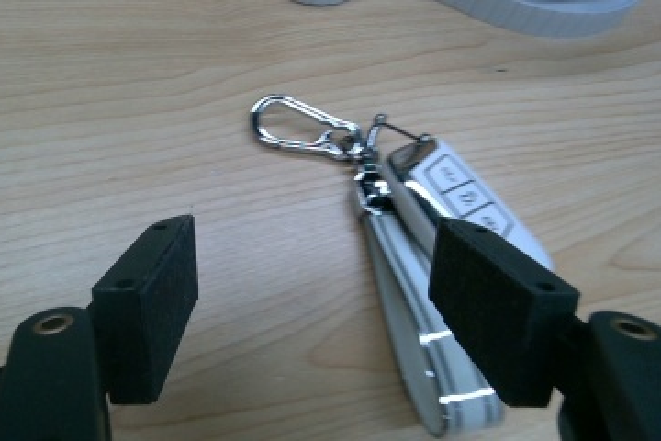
Measured end to end, the silver carabiner is approximately 1.9 inches.
